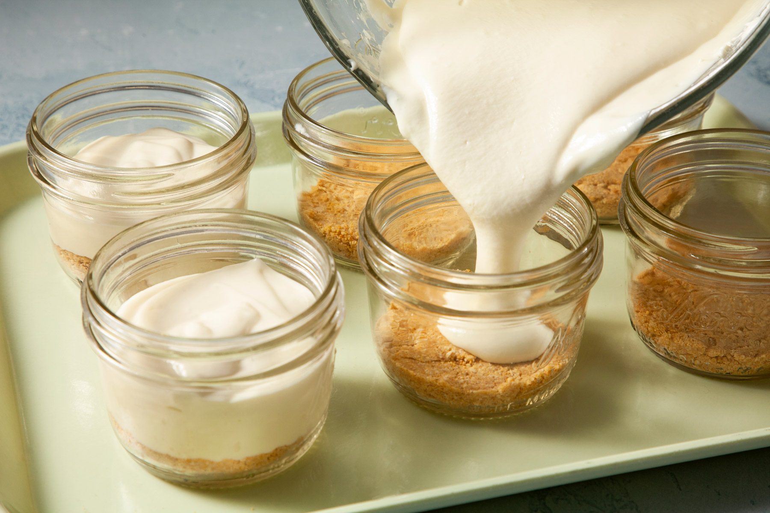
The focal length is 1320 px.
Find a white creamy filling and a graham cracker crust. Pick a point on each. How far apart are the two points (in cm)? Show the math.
White creamy filling: pixel (226, 404), depth ≈ 34.8 cm
Graham cracker crust: pixel (460, 367), depth ≈ 39.4 cm
Gap in the image plane ≈ 6.5 cm
Depth gap = 39.4 − 34.8 = 4.6 cm
Total distance = √(gap in the image plane² + depth gap²) = √(6.5² + 4.6²) = 8.0 cm
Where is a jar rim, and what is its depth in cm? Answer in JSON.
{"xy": [217, 342], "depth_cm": 34.2}
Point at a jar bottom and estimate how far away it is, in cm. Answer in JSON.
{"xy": [216, 469], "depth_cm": 36.4}
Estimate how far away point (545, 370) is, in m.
0.393
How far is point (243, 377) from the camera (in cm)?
34.5
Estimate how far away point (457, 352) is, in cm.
39.7
